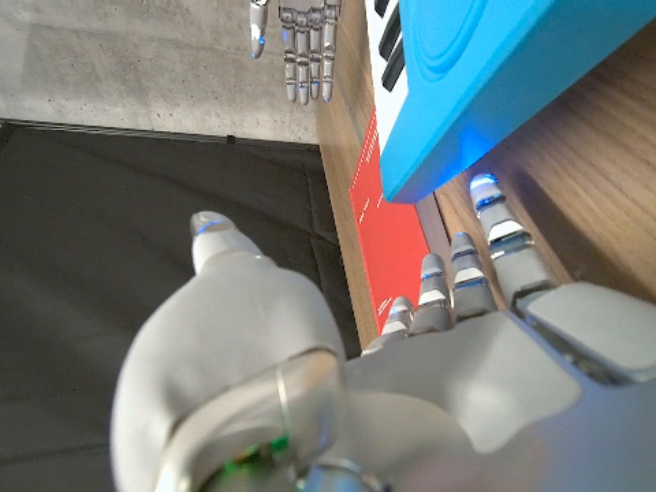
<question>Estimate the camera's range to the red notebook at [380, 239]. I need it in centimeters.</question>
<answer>35.8 cm</answer>
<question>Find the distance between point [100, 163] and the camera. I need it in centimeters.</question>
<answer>86.3 cm</answer>
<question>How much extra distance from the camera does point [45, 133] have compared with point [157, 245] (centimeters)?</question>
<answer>19.4 cm</answer>
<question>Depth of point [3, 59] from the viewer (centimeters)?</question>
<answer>86.6 cm</answer>
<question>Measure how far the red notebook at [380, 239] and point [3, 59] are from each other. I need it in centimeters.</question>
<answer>110.0 cm</answer>
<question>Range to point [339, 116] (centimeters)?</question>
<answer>71.0 cm</answer>
